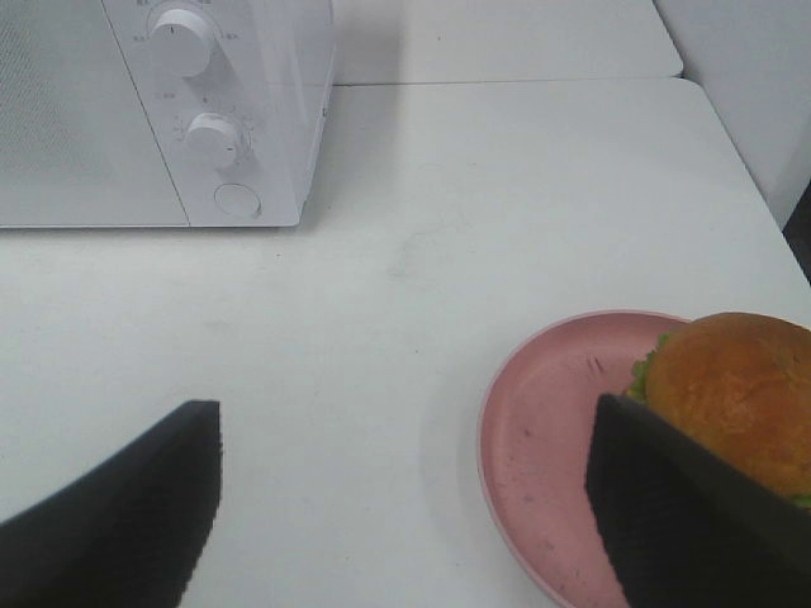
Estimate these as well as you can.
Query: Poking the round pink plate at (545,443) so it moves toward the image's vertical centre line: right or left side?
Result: right
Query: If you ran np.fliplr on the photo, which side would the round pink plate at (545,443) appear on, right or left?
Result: left
